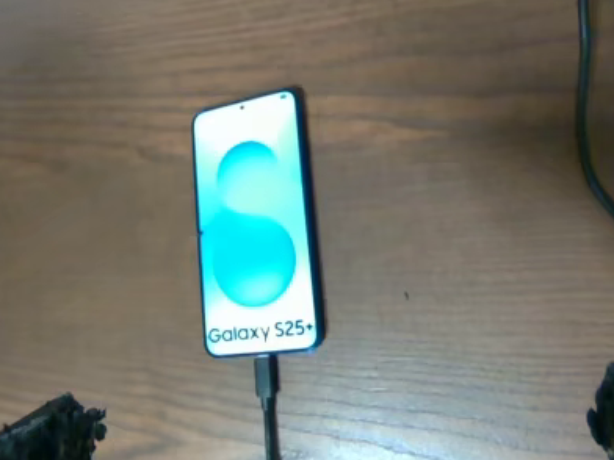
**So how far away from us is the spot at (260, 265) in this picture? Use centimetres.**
29.6 cm

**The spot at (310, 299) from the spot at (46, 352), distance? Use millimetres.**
205 mm

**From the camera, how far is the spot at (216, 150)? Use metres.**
0.321 m

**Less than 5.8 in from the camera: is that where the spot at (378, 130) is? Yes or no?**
no

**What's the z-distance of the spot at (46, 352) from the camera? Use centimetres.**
35.8 cm

